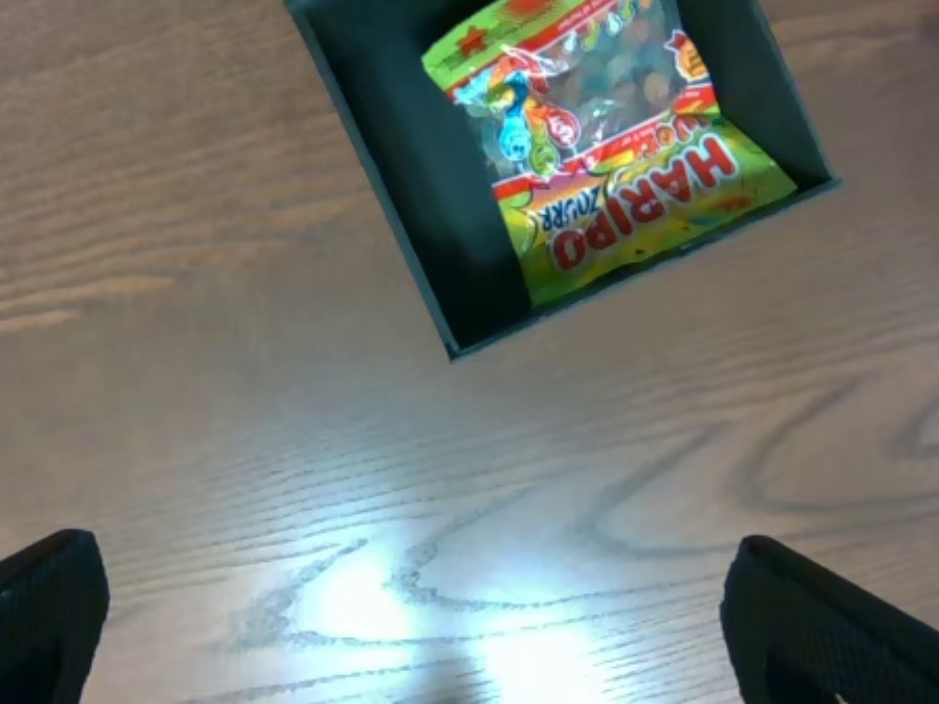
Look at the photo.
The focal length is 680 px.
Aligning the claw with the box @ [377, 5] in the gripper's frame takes 0.015 meters to the left and 0.069 meters up.
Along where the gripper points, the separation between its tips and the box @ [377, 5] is 0.300 meters.
